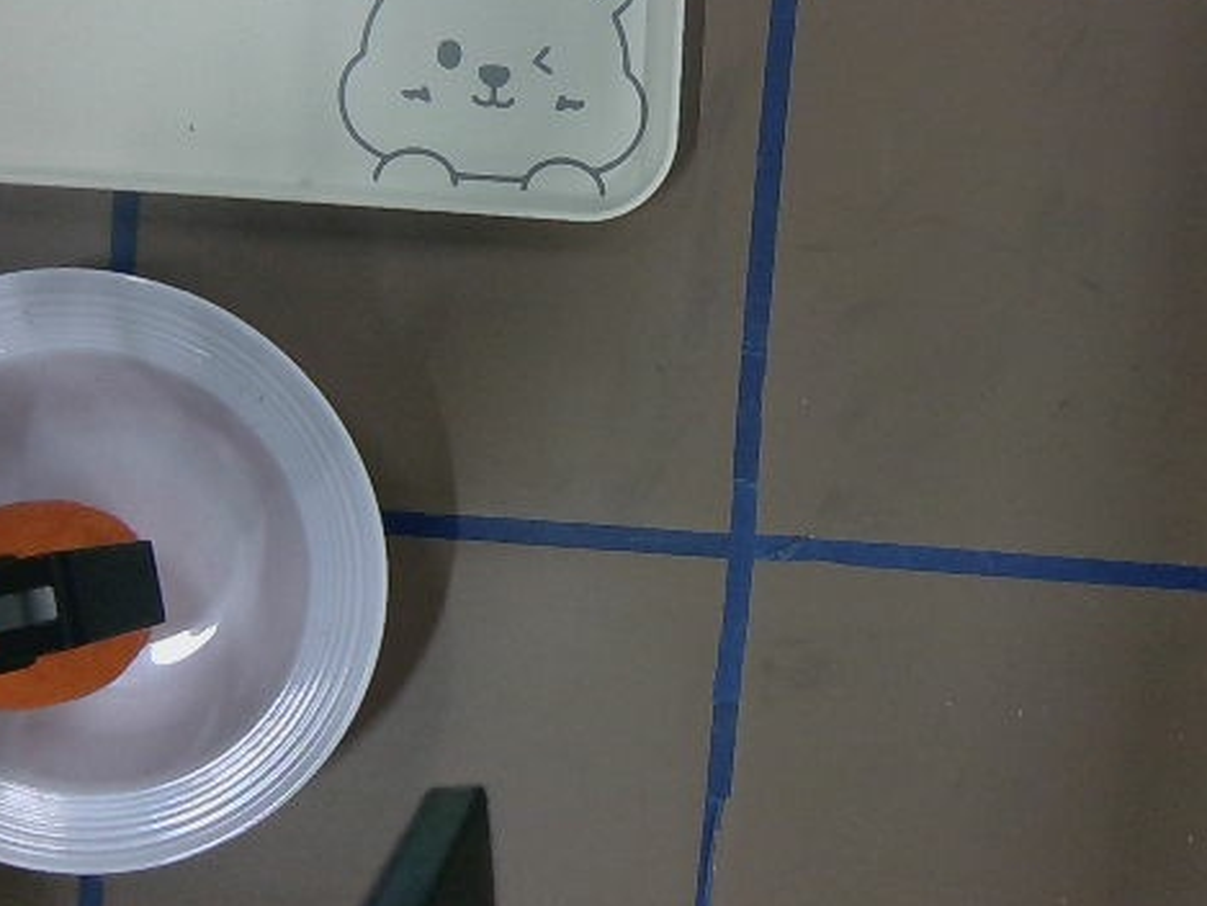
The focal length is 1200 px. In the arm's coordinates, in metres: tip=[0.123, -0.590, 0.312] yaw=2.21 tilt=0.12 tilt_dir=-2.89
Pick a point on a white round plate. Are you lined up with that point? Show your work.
White round plate: at (104, 389)
Spot straight below the gripper: (758, 521)
Error right in the picture ≈ -0.241 m
Error up in the picture ≈ 0.058 m
Picture right, in the arm's axes = (cos(yaw), sin(yaw)) = (cos(2.21), sin(2.21)) = (-0.597, 0.803)
Picture up, in the arm's axes = (-sin(yaw), cos(yaw)) = (-0.803, -0.597)
Move = error right · picture right + error up · picture up = -0.241 · (-0.597, 0.803) + 0.058 · (-0.803, -0.597) = (0.097, -0.228) m
Target = tip + move = (0.123, -0.590) + (0.097, -0.228) = (0.220, -0.818) m
Length of the move = √(0.097² + (-0.228)²) = 0.248 m
Lined up (within 0.02 m)? 0.248 ≥ 0.02, so no
